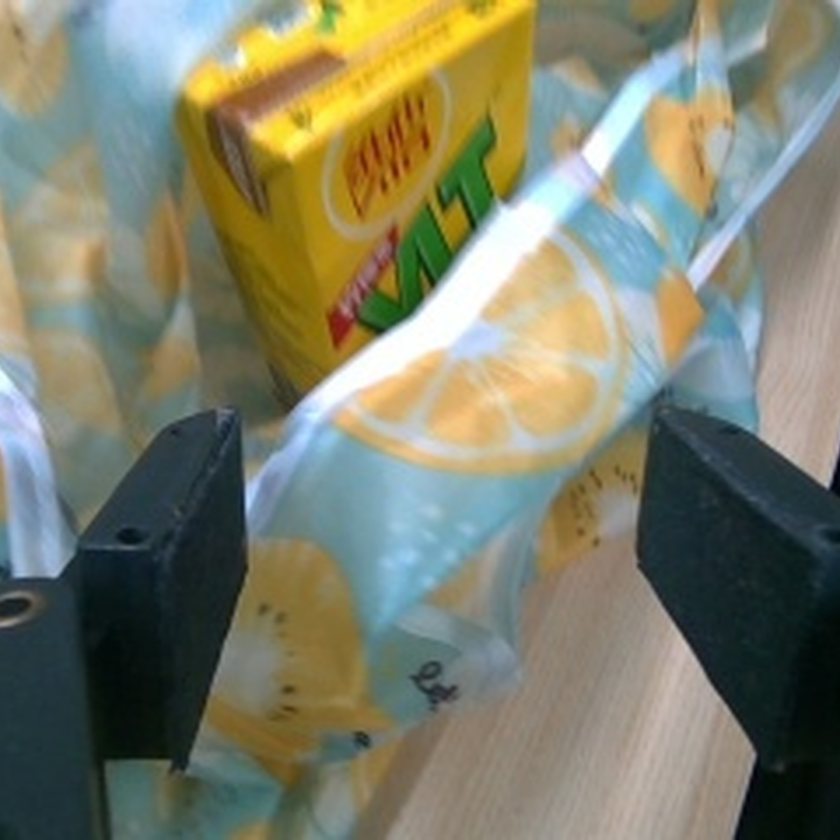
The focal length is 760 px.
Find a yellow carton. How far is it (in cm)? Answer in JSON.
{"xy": [355, 113], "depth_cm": 13.6}
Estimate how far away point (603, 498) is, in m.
0.189
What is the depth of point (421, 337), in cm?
13.6
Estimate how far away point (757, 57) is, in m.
0.203
